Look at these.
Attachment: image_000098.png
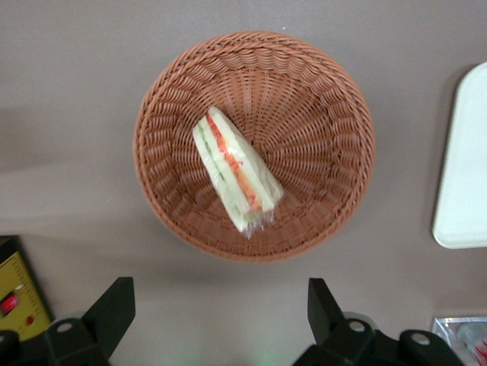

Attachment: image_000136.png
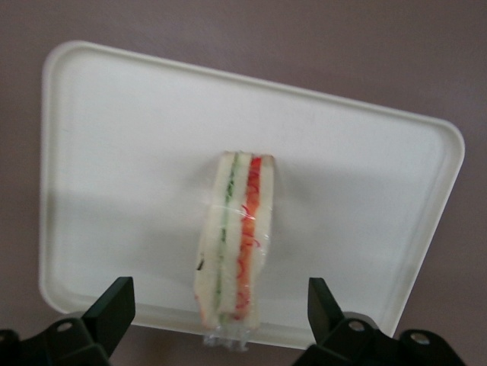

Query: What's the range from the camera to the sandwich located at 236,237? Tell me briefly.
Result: Around 222mm.
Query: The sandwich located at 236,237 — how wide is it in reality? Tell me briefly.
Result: Roughly 53mm.
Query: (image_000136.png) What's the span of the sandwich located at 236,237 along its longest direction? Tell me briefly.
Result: close to 158mm
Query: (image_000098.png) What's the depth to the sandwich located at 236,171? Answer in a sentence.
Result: The sandwich located at 236,171 sits about 323mm away.
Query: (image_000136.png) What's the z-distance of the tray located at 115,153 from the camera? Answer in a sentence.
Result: It's about 273mm away.
